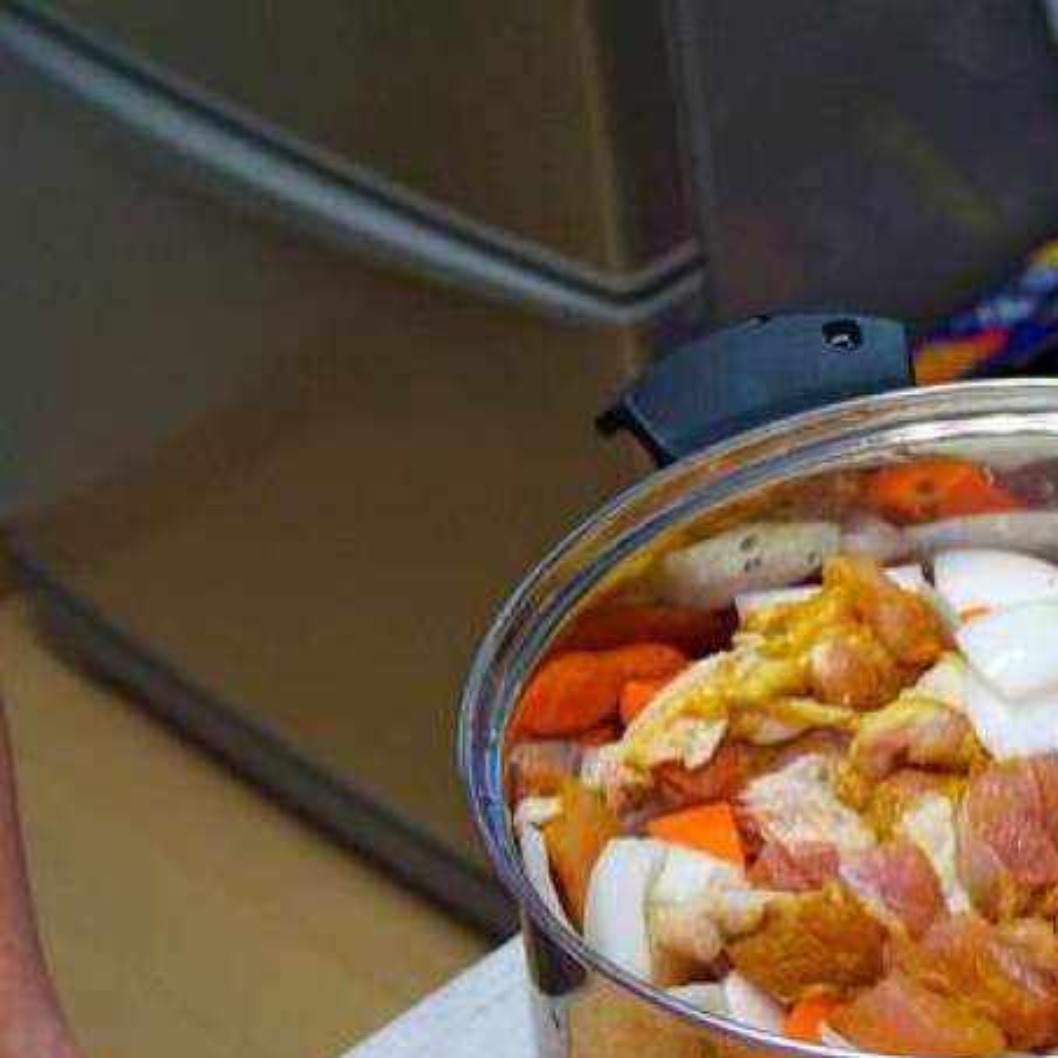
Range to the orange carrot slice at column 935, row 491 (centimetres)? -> Seen from the camera, the orange carrot slice at column 935, row 491 lies at a depth of 91.6 centimetres.
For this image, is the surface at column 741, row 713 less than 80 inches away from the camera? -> yes
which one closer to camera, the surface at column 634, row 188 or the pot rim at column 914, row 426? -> Between the surface at column 634, row 188 and the pot rim at column 914, row 426, the one more in the foreground is the pot rim at column 914, row 426.
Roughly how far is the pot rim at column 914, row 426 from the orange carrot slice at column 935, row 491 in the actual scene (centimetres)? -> The real-world distance between the pot rim at column 914, row 426 and the orange carrot slice at column 935, row 491 is approximately 2.0 centimetres.
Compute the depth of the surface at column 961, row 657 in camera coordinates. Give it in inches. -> The camera sees the surface at column 961, row 657 at a depth of 35.2 inches.
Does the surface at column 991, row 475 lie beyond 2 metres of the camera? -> no
